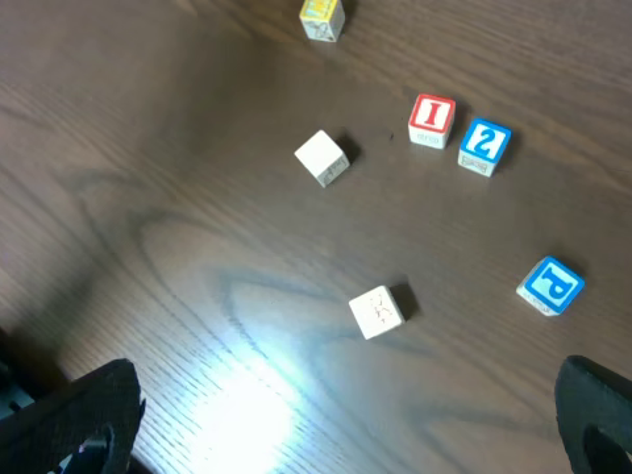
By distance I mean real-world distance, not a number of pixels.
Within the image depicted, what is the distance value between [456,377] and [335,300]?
110mm

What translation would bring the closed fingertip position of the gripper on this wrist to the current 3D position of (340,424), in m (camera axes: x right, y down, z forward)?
(0.014, 0.110, 0.234)

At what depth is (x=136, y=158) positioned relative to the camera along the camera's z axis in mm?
435

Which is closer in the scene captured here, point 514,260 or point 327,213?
point 514,260

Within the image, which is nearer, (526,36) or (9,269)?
(526,36)

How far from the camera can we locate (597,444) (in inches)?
3.00

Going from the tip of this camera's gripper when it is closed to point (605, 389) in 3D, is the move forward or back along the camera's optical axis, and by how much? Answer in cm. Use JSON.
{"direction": "back", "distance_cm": 2.0}

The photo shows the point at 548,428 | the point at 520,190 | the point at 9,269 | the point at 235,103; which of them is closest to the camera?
the point at 548,428

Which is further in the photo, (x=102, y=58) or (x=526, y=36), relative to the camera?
(x=102, y=58)

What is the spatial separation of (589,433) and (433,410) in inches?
10.03

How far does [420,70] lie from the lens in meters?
0.373

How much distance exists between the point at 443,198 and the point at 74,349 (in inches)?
14.16

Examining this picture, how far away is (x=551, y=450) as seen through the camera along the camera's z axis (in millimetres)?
286

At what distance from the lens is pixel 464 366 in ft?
1.027

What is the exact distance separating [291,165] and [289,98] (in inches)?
2.66

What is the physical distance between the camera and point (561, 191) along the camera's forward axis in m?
0.320

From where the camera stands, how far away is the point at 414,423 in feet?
1.031

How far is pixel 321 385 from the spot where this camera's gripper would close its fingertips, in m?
0.258

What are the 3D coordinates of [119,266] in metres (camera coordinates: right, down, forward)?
(-0.185, 0.028, 0.413)

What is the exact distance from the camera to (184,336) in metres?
0.380

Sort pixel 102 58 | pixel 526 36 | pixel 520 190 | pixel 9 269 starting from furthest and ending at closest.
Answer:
pixel 102 58 > pixel 9 269 > pixel 526 36 > pixel 520 190

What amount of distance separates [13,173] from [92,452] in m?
0.490

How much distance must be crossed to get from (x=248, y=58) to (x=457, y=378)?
34.9cm

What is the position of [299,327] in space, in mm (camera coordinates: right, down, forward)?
(-13, 74, 353)

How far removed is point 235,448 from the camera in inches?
13.65

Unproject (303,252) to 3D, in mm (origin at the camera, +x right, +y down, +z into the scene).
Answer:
(-10, 13, 366)

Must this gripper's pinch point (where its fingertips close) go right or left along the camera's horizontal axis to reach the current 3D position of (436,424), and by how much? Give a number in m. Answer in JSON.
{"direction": "right", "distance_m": 0.084}
